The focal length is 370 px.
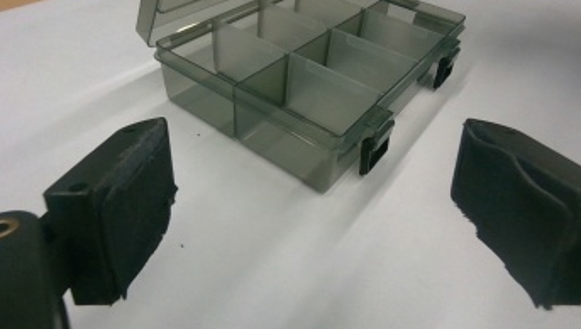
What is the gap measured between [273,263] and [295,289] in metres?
0.015

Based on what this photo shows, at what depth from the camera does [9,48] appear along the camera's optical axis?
27.3 cm

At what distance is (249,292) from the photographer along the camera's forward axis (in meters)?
0.157

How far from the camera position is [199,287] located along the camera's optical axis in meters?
0.156

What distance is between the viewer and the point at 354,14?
273 mm

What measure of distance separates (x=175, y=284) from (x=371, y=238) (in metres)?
0.093

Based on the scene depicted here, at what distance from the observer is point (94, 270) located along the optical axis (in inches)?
2.75

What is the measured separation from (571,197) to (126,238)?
0.281 feet

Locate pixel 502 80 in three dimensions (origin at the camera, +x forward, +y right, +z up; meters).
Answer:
(0.304, 0.176, 0.070)

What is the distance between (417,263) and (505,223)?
100 mm

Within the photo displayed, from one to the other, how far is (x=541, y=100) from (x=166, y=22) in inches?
11.11

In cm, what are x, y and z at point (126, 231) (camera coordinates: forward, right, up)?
(7.5, -3.4, -1.4)

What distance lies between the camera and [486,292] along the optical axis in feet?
0.546

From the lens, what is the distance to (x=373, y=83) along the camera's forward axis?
250 mm

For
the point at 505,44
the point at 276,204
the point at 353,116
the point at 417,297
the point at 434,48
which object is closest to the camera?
the point at 417,297

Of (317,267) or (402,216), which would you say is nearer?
(317,267)

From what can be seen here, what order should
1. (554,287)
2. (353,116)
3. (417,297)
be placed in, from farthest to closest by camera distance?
(353,116) > (417,297) > (554,287)

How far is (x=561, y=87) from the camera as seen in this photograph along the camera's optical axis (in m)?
0.305

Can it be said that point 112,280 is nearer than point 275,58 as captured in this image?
Yes

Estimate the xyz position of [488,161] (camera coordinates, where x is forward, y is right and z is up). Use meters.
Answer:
(0.084, 0.045, 0.001)

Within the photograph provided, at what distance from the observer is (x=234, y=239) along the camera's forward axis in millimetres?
174
